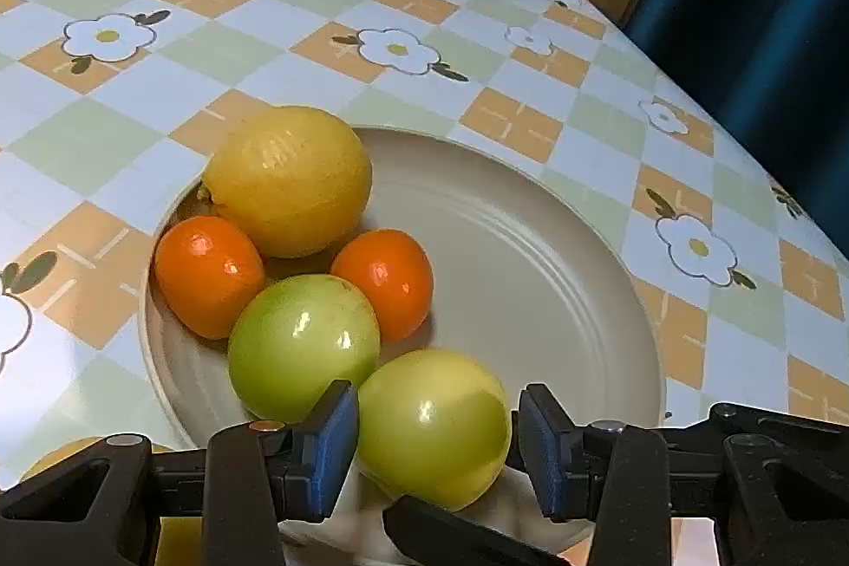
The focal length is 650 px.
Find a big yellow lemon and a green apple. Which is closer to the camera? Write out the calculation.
Big yellow lemon: at (288, 177), depth ≈ 21.4 cm
Green apple: at (308, 333), depth ≈ 17.6 cm
Depths: 17.6 < 21.4
Answer: green apple
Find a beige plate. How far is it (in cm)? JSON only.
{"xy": [534, 294], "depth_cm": 27.4}
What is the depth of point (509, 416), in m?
0.178
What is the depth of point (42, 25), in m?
0.313
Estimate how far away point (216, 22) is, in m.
0.365
